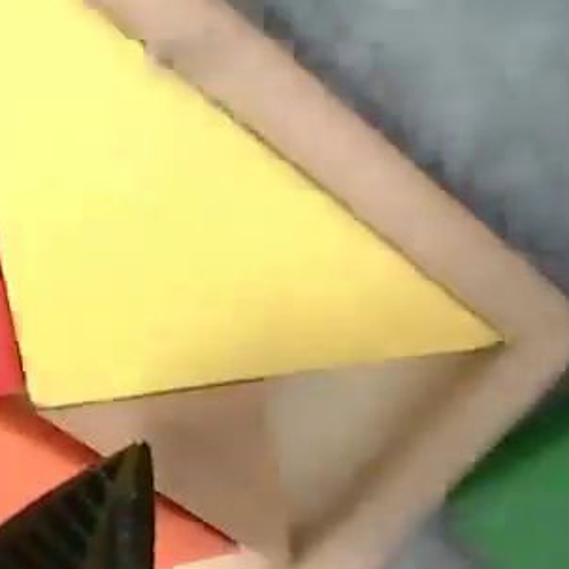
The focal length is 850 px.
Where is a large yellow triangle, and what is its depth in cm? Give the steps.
Pixel: (172, 255)
Opposite edges: (21, 348), (216, 109)
Apparent size = √((216 - 21)² + (348 - 109)²) = 308 px
Real size ≈ 4.3 cm
Distance = focal length · real size / apparent size = 850 · 4.3 / 308 = 11.9 cm
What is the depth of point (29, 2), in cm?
10.7
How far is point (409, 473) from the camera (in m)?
0.14
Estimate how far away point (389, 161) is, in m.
0.12
